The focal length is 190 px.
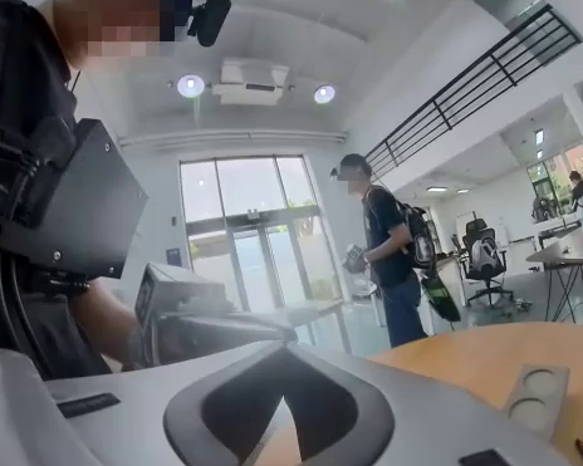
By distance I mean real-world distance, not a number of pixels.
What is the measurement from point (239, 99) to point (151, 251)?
5079 millimetres

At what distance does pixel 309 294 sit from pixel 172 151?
6.649 metres

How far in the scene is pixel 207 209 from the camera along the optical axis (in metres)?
5.628

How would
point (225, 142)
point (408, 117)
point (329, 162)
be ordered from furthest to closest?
point (329, 162), point (225, 142), point (408, 117)

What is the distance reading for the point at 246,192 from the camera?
20.548 ft

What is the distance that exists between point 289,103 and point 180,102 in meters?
3.809

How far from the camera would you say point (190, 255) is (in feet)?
16.528

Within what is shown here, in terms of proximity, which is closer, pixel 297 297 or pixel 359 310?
pixel 359 310

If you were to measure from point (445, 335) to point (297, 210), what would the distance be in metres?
6.214

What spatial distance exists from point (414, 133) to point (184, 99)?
7062 mm

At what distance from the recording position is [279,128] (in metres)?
6.306

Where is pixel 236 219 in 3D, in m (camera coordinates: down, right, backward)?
(-0.453, -1.750, -5.934)

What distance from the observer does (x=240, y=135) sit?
5.811 metres

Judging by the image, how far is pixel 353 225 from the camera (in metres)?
7.011

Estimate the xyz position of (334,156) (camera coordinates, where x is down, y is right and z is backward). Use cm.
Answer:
(-319.7, 180.2, -754.8)

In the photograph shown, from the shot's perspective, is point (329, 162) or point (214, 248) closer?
point (214, 248)

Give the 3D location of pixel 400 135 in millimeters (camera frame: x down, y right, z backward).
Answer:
(-3066, 3361, -5120)

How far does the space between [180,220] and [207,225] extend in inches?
33.68

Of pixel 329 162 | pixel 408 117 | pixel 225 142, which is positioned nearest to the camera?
pixel 408 117

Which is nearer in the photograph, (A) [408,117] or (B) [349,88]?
(A) [408,117]

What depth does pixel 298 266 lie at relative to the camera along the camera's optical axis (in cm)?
635.8

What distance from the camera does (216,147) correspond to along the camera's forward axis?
5.913 m

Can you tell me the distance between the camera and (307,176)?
7.236m
